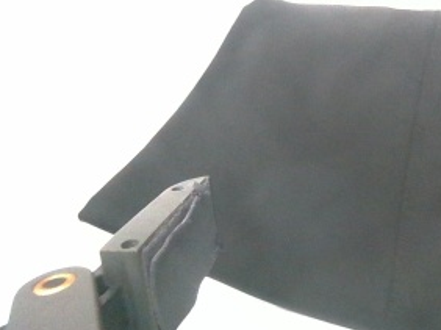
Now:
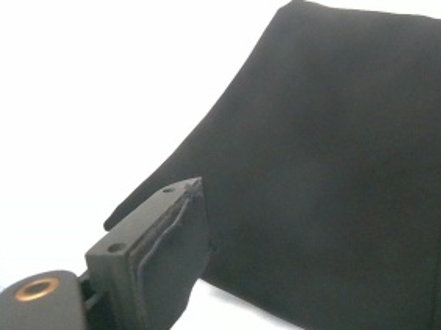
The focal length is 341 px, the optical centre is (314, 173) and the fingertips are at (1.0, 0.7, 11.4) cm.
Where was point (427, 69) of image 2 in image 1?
[388, 57]
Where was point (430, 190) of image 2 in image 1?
[391, 167]
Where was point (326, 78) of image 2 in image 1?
[290, 71]
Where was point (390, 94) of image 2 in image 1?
[352, 82]
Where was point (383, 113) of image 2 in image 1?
[346, 100]
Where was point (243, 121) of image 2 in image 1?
[214, 114]
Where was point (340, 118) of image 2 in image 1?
[305, 107]
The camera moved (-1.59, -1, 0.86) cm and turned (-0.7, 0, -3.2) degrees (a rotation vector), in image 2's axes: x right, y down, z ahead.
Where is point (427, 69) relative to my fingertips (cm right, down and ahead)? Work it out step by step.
In image 1: (388, 57)
Lens distortion: small
With the camera's turn undone = (388, 57) rotated by (0.7, 0, 3.2) degrees = (395, 57)
Shift in x = 395 - 427 = -32 px
Pixels from centre = 395 - 314 = 81 px
Depth = (focal length × move right - pixels from centre × move ahead) / shift = (341 × (-1.59) - 81 × 0.86) / (-32) = (-542.19 - 69.66) / (-32) = -611.85 / (-32) = 19.1 cm
Right of the camera = (x - centre x) × depth / focal length = (427 - 314) × 19.1 / 341 = 6.3 cm
Down from the camera = (y - centre y) × depth / focal length = (69 - 173) × 19.1 / 341 = -5.8 cm
From the fingertips = (right, down, depth) - fingertips = (6.3, -5.8, 19.1) - (1.0, 0.7, 11.4) = (5.3, -6.5, 7.7) cm
Between the fingers? no
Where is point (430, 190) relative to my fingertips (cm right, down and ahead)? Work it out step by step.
In image 1: (391, 167)
Lens distortion: small
With the camera's turn undone = (391, 167) rotated by (0.7, 0, 3.2) degrees = (391, 167)
Shift in x = 391 - 430 = -39 px
Pixels from centre = 391 - 314 = 77 px
Depth = (focal length × move right - pixels from centre × move ahead) / shift = (341 × (-1.59) - 77 × 0.86) / (-39) = (-542.19 - 66.22) / (-39) = -608.41 / (-39) = 15.6 cm
Right of the camera = (x - centre x) × depth / focal length = (430 - 314) × 15.6 / 341 = 5.3 cm
Down from the camera = (y - centre y) × depth / focal length = (190 - 173) × 15.6 / 341 = 0.8 cm
From the fingertips = (right, down, depth) - fingertips = (5.3, 0.8, 15.6) - (1.0, 0.7, 11.4) = (4.3, 0.1, 4.2) cm
Between the fingers? no
